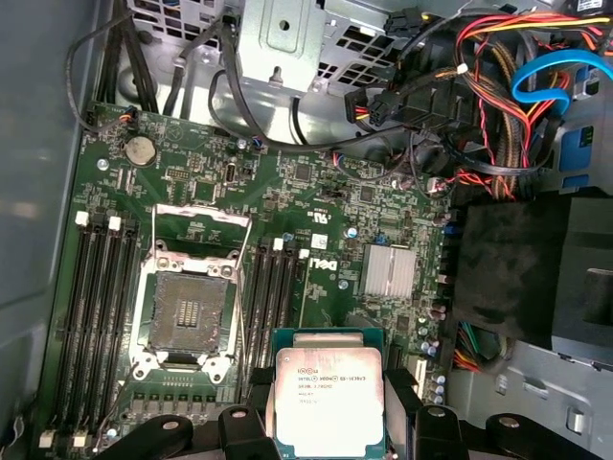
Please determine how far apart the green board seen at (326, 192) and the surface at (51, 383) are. Roughly 24 cm.
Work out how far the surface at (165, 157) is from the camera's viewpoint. 28 cm.
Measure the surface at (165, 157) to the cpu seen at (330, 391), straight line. I get 21 cm.
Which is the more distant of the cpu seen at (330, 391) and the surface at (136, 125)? The surface at (136, 125) sits farther back.
